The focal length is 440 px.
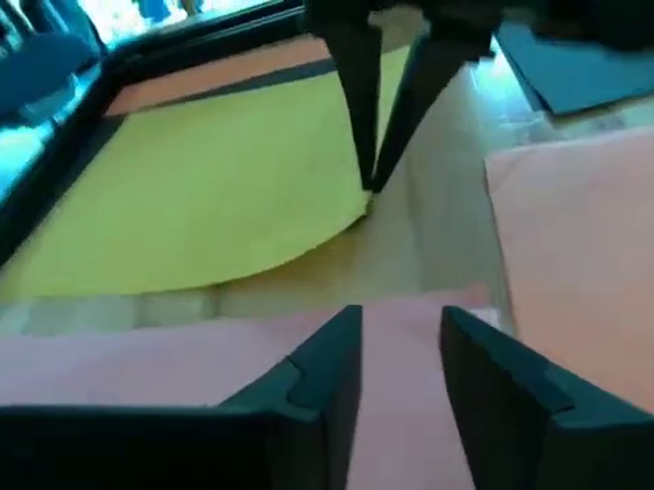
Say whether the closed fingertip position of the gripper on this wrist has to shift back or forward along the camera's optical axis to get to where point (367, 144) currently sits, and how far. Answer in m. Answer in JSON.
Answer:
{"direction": "forward", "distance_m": 0.099}

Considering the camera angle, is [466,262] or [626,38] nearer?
[626,38]

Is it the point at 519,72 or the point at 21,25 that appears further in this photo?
the point at 21,25

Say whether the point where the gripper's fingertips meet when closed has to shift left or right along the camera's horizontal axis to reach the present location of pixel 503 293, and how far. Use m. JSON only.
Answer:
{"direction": "right", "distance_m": 0.063}

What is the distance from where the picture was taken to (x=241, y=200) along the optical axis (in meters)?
0.317

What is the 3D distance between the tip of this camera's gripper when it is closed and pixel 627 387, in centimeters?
11.0

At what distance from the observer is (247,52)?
50.0 cm

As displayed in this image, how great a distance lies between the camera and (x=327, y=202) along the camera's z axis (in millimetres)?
285

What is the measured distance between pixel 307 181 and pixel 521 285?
0.533 feet

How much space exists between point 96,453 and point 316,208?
0.252 meters

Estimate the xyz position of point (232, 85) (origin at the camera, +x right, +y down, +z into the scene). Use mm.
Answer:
(-94, -161, 454)

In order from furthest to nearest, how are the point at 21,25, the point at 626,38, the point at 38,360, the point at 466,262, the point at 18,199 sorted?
the point at 21,25
the point at 18,199
the point at 38,360
the point at 466,262
the point at 626,38

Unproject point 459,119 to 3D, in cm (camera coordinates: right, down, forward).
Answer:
(9.2, -8.7, 29.9)

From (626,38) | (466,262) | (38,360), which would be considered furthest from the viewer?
(38,360)

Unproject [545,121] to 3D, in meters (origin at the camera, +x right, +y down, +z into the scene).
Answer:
(0.139, -0.078, 0.268)

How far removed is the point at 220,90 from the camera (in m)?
0.452

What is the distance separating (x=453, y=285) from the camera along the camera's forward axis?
0.212 metres

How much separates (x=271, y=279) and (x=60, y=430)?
22.0 centimetres

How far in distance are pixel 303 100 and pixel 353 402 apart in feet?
1.125

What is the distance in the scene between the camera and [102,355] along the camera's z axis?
259mm

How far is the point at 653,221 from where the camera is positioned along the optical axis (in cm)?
19.7

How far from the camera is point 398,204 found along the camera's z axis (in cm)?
26.3

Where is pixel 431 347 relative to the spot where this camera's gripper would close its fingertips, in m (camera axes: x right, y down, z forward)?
(0.028, 0.026, 0.086)

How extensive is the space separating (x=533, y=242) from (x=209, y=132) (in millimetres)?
297

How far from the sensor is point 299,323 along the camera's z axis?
229 millimetres

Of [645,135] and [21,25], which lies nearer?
[645,135]

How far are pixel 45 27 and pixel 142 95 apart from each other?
2.302 meters
